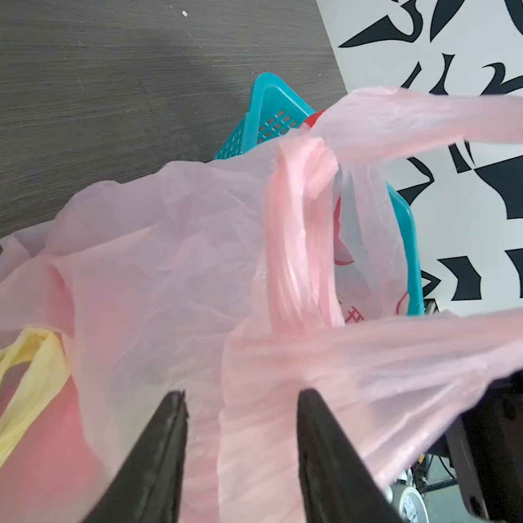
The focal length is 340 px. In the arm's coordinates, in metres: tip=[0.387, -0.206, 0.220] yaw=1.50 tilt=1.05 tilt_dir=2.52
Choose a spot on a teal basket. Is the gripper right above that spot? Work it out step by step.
Teal basket: at (279, 110)
Spot straight below the gripper: (39, 383)
Offset right in the image: about 0.154 m
Offset up in the image: about 0.236 m
Image right, in the arm's axes = (cos(yaw), sin(yaw)) = (cos(1.50), sin(1.50)) = (0.071, 0.997)
Image up, in the arm's axes = (-sin(yaw), cos(yaw)) = (-0.997, 0.071)
Move = offset right * image right + offset up * image up = 0.154 * (0.071, 0.997) + 0.236 * (-0.997, 0.071) = (-0.224, 0.170) m
New position = tip + move = (0.387, -0.206) + (-0.224, 0.170) = (0.163, -0.036) m
Distance to move = sqrt((-0.224)^2 + 0.170^2) = 0.281 m
Lined up (within 0.02 m)? 0.281 >= 0.02, so no
